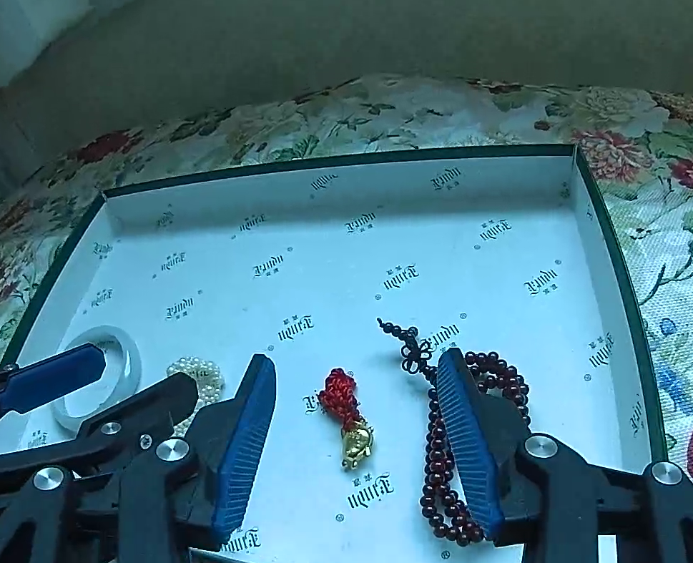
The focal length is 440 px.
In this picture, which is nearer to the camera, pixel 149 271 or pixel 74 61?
pixel 149 271

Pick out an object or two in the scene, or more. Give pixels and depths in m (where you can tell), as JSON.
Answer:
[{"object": "dark bead bracelet", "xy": [438, 464]}, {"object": "red knotted charm", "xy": [345, 410], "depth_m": 0.179}]

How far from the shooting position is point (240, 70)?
45.2 cm

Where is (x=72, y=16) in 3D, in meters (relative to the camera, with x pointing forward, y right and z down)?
(0.288, -0.253, -0.236)

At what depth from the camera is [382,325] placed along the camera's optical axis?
193mm

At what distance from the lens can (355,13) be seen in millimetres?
389

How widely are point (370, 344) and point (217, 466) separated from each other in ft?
0.438

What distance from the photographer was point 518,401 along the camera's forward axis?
0.522ft

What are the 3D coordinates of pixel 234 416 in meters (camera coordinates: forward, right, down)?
(0.092, -0.025, 0.030)

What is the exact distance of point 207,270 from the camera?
26.2cm

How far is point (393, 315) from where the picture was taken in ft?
0.699

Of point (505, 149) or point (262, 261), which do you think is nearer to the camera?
point (505, 149)

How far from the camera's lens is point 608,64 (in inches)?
14.46

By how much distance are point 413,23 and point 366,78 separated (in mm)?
85

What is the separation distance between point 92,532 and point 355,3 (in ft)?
1.509

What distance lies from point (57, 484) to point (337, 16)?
1.497ft

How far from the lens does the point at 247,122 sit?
41.0cm

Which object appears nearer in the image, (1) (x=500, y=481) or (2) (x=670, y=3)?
(1) (x=500, y=481)
